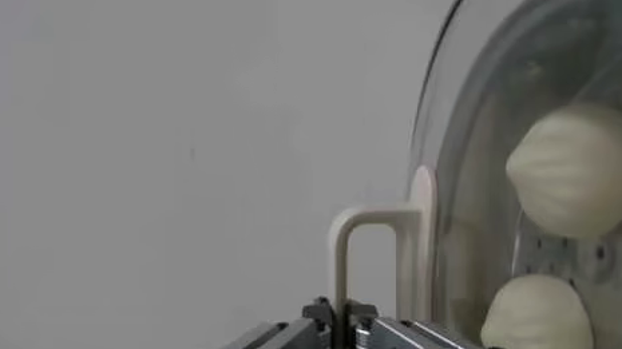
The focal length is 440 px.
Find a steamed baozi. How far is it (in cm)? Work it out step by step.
Position in the image: (575, 158)
Edges: (553, 112), (605, 231)
Size in the image = √((605 − 553)² + (231 − 112)²) = 130 px
True size ≈ 6.9 cm
Depth = focal length × true size / size in the image = 440 × 6.9 / 130 = 23.4 cm
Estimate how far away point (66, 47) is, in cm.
55.0
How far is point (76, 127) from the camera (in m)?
0.537
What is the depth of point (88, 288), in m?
0.514
